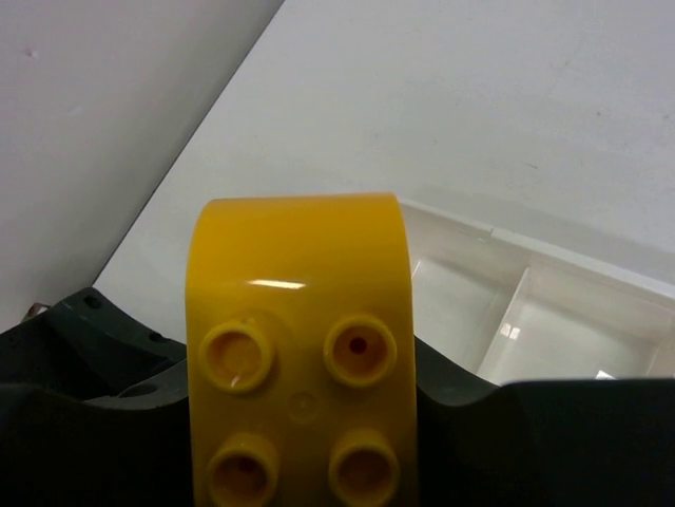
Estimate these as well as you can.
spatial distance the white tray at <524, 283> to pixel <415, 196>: 144 millimeters
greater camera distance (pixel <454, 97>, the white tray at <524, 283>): Pixel <454, 97>
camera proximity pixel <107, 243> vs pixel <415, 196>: Pixel <415, 196>
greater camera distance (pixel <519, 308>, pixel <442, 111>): Pixel <442, 111>
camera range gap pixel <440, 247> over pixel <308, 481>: 246 millimeters
